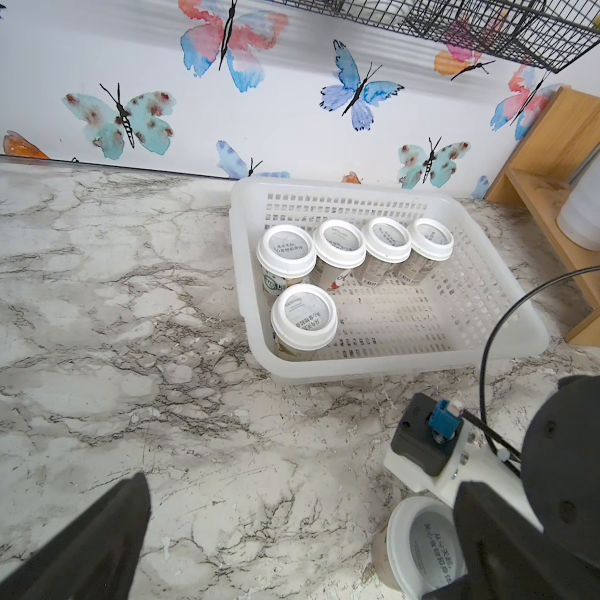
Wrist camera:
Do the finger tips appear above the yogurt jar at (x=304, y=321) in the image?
no
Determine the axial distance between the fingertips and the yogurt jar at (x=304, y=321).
0.232 m
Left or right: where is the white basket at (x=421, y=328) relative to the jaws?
right
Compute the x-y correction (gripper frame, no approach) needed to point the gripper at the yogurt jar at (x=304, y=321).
right: 0.004 m / down: 0.077 m
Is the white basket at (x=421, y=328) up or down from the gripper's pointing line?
down
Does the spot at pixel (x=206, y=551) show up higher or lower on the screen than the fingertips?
lower
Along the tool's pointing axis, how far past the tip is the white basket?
0.355 m
